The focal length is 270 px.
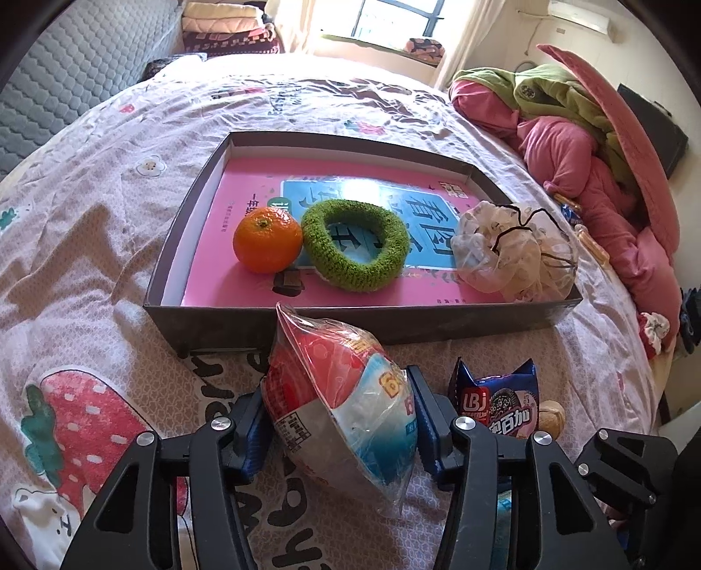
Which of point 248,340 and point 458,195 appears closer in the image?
point 248,340

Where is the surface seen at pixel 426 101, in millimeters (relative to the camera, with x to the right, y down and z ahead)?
(246, -616, 644)

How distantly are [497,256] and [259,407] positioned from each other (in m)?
0.168

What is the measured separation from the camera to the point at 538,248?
0.147m

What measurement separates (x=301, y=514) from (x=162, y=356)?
0.323 ft

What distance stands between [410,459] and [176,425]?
0.318ft

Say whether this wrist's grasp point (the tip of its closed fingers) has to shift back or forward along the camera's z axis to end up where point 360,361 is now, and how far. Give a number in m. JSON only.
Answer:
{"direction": "back", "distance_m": 0.050}

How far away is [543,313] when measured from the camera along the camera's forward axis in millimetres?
161

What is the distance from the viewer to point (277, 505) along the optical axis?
0.291 feet

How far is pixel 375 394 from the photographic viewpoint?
0.076 metres

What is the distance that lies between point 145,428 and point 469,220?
0.807ft

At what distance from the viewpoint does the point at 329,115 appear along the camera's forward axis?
14.46 inches

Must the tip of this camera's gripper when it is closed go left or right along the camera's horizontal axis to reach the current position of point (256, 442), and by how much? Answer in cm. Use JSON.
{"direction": "left", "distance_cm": 2.9}

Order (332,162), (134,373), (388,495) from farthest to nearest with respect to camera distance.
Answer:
1. (332,162)
2. (134,373)
3. (388,495)

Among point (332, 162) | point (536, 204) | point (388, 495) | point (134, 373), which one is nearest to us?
point (388, 495)

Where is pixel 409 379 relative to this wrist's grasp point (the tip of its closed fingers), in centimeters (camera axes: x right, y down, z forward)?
(2.5, -0.4, -3.0)

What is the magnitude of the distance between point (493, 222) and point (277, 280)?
0.508ft

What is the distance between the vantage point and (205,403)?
102mm

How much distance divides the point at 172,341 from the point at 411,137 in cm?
46.3

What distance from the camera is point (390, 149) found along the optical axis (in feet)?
0.904

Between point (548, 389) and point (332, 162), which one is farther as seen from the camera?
point (332, 162)

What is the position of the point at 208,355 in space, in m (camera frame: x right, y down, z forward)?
(-0.070, 0.028, 0.123)

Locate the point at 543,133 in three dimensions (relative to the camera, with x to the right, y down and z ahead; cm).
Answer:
(53.7, -45.7, 48.4)

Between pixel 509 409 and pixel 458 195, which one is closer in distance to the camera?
pixel 509 409

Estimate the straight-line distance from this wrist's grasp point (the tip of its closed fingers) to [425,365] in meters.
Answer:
0.046

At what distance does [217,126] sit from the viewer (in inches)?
10.89

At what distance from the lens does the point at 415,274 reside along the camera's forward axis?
0.592 feet
